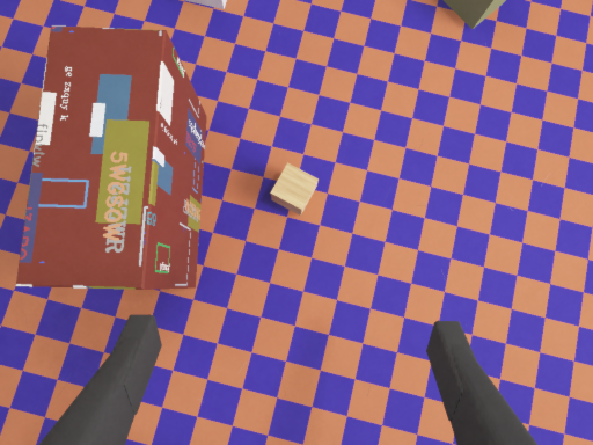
- Depth check: which is nearer the camera, the box located at x=115, y=165 or the spot at pixel x=510, y=396? Use a full sentence.
- When the box located at x=115, y=165 and the spot at pixel x=510, y=396 are compared by distance to the camera, the closer is the box located at x=115, y=165.
- I'd like the distance from the camera to the block located at x=294, y=189. Use a full sentence.
- The camera is separated from the block located at x=294, y=189 by 23 cm.
- Tell me how far into the scene the spot at pixel x=424, y=160 sits, measured from the camera. Use a full sentence.
- Relative to the camera, the spot at pixel x=424, y=160 sits at a depth of 26 cm.
- Estimate depth: the spot at pixel x=260, y=326. Use a full sentence.
- The spot at pixel x=260, y=326 sits 24 cm from the camera.
- Distance between the box located at x=115, y=165 and the spot at pixel x=330, y=180 please
Use a full sentence.
- Taking depth into account, the box located at x=115, y=165 and the spot at pixel x=330, y=180 are 13 cm apart.
